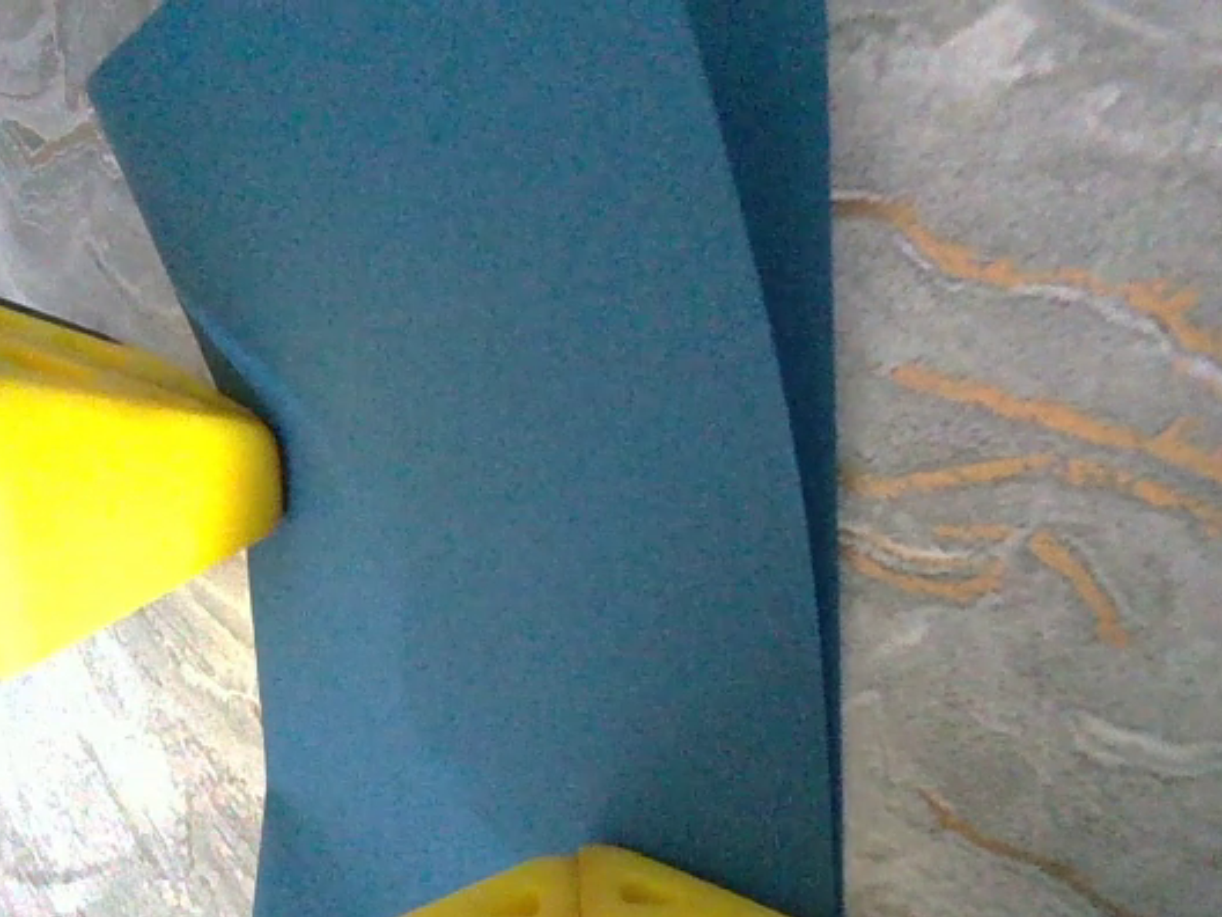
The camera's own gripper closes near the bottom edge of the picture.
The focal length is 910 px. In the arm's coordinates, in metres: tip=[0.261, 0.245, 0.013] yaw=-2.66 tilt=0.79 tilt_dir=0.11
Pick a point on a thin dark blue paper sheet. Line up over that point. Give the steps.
Thin dark blue paper sheet: at (447, 225)
Spot straight below the gripper: (596, 891)
Offset right in the picture: about -0.015 m
Offset up in the picture: about 0.069 m
Picture right, in the arm's axes = (cos(yaw), sin(yaw)) = (cos(-2.66), sin(-2.66)) = (-0.886, -0.463)
Picture up, in the arm's axes = (-sin(yaw), cos(yaw)) = (0.463, -0.886)
Move = offset right * picture right + offset up * picture up = -0.015 * (-0.886, -0.463) + 0.069 * (0.463, -0.886) = (0.045, -0.054) m
Goal = tip + move = (0.261, 0.245) + (0.045, -0.054) = (0.306, 0.191) m
Length of the move = sqrt(0.045^2 + (-0.054)^2) = 0.070 m
Already lined up (within 0.02 m)? 0.070 >= 0.02, so no
